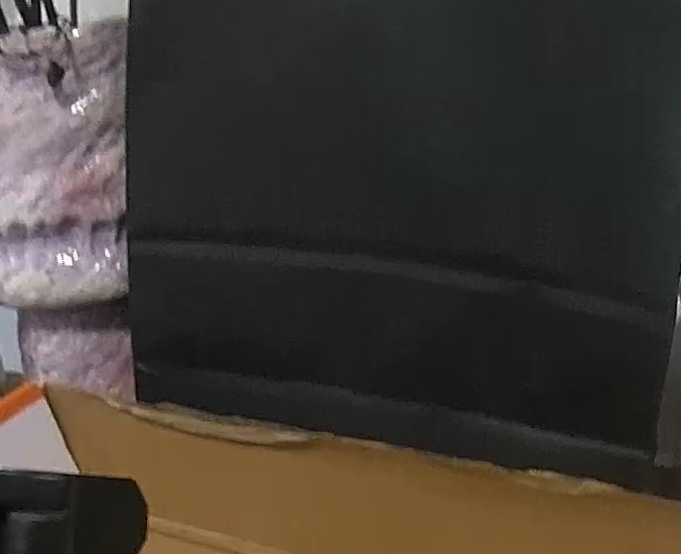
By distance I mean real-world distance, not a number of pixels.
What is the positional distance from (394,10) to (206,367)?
0.626ft

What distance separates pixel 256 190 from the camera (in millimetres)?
333

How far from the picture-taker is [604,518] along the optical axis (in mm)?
244

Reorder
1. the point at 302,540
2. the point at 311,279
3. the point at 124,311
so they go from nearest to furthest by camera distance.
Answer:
the point at 302,540, the point at 311,279, the point at 124,311

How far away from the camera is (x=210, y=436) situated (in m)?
0.306

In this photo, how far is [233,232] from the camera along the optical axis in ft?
1.123

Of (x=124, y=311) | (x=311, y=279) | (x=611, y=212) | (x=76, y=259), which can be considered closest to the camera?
(x=611, y=212)

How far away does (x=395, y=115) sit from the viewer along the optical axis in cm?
29.9

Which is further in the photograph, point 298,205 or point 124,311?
point 124,311

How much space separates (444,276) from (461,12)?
0.108 meters

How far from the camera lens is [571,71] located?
0.856ft

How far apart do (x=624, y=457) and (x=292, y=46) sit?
22.0cm

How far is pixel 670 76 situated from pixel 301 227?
0.543 ft

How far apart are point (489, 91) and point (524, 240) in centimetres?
6.0

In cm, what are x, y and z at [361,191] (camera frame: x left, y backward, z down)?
(-0.8, -31.4, -3.6)

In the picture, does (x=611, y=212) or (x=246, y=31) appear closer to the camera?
(x=611, y=212)

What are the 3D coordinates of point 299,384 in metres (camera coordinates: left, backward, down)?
(0.019, -0.347, 0.050)

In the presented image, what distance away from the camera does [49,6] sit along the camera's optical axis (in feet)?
1.090

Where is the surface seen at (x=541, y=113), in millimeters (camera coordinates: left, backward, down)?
(-73, -271, -64)

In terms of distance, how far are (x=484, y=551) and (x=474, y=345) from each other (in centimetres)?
8.5

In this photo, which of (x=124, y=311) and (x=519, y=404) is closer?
(x=519, y=404)

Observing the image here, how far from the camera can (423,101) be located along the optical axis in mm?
292

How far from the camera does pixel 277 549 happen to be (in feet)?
1.019
